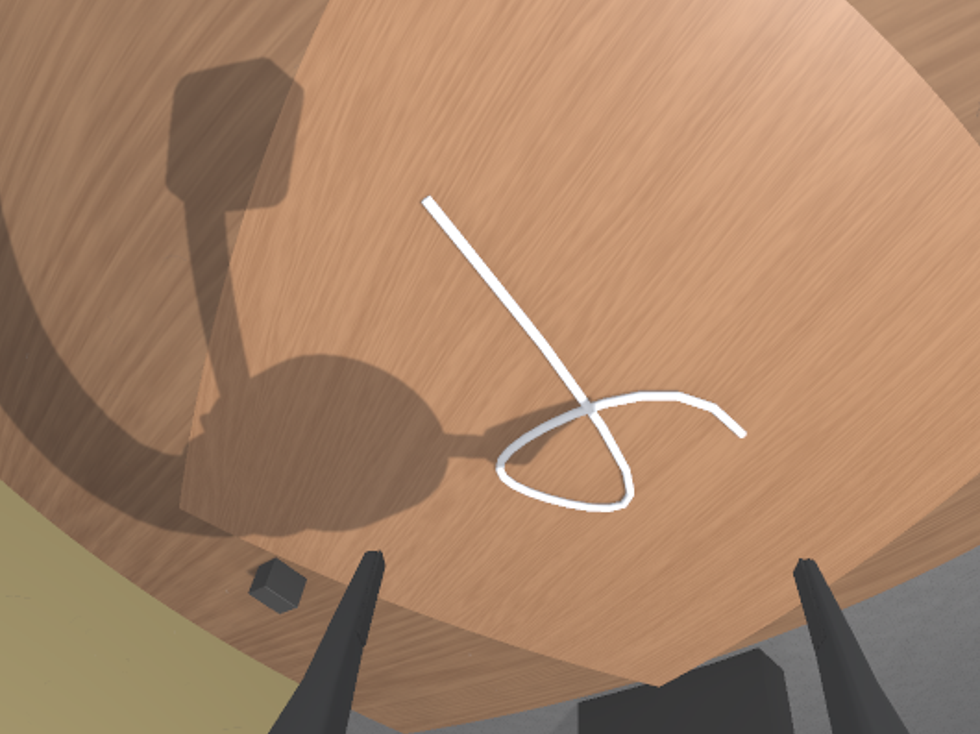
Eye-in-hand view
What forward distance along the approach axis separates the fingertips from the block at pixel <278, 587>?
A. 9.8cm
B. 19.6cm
A.
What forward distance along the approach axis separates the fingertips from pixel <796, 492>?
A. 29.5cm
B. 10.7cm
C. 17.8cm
B.
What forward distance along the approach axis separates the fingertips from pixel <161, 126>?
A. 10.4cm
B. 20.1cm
A.
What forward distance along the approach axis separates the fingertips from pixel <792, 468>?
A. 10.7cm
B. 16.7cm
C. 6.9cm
A.
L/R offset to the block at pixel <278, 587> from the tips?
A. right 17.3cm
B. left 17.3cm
B.
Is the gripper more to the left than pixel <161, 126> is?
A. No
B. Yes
A.
